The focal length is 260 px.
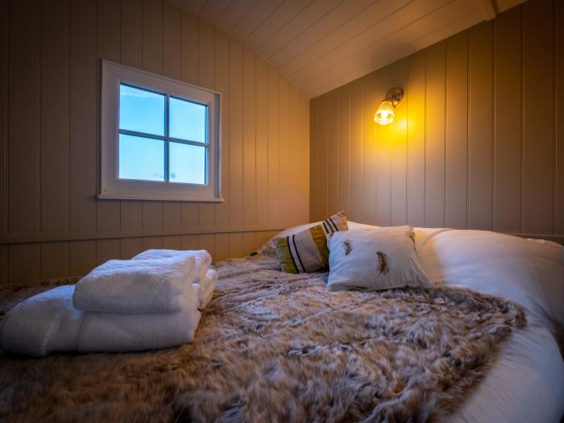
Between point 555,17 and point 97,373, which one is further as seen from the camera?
point 555,17

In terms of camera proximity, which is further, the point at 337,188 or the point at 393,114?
the point at 337,188

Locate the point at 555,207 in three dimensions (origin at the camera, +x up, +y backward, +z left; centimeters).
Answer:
(2, -118, -124)

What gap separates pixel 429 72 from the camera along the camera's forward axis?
5.19 feet

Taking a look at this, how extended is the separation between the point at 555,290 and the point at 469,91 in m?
1.07

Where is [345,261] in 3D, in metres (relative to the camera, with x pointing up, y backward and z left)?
(-0.22, -1.14, -0.28)

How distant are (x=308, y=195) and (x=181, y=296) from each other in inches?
74.5

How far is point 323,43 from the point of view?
1.81 meters

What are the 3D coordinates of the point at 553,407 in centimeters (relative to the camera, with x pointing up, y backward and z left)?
(-44, -59, -61)

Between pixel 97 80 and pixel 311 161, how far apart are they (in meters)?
1.62

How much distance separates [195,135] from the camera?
1.85 metres

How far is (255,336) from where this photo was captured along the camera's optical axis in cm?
65

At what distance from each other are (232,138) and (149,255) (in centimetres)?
127

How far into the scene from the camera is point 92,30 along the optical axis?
1.45 m

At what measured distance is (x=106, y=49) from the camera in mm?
1487

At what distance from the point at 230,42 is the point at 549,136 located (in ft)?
6.56

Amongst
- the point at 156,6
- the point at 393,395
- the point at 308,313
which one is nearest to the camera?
the point at 393,395

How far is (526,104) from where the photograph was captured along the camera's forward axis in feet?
4.10

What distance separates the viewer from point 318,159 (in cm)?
231

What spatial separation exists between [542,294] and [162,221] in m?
1.84

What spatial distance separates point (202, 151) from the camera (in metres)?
1.87

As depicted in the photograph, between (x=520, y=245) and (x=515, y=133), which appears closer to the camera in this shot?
(x=520, y=245)

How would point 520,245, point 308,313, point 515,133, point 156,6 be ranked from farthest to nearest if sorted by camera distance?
1. point 156,6
2. point 515,133
3. point 520,245
4. point 308,313
